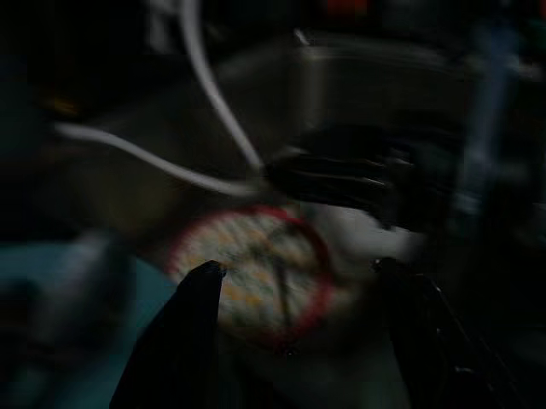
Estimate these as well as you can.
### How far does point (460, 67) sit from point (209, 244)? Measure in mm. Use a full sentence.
Measured in 3D, the distance from point (209, 244) to point (460, 67) is 436 mm.

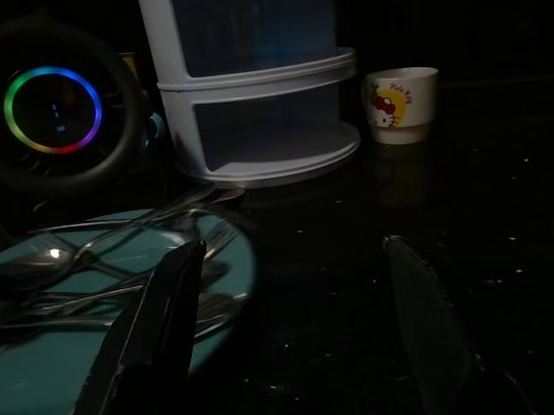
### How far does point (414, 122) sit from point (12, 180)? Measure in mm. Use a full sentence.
Measured in 3D, the distance from point (12, 180) to point (414, 122) is 422 mm.

